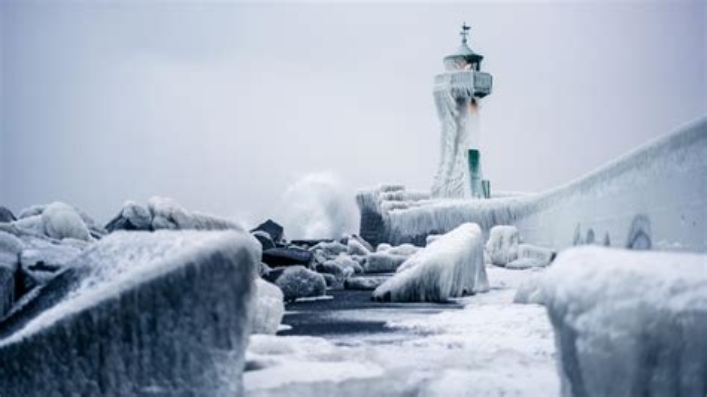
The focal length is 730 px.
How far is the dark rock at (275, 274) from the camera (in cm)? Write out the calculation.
Edges: (283, 266), (271, 282)
True size ≈ 21.4 cm
Size in the image = √((283 − 271)² + (282 − 266)²) = 20 px
Depth = focal length × true size / size in the image = 730 × 21.4 / 20 = 781.1 cm
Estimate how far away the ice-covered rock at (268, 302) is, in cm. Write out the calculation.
Edges: (262, 278), (257, 334)
True size ≈ 35.3 cm
Size in the image = √((262 − 257)² + (334 − 278)²) = 56 px
Depth = focal length × true size / size in the image = 730 × 35.3 / 56 = 460.2 cm
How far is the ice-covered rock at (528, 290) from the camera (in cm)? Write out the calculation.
Edges: (512, 298), (544, 298)
True size ≈ 26.4 cm
Size in the image = 544 − 512 = 32 px
Depth = focal length × true size / size in the image = 730 × 26.4 / 32 = 602.2 cm
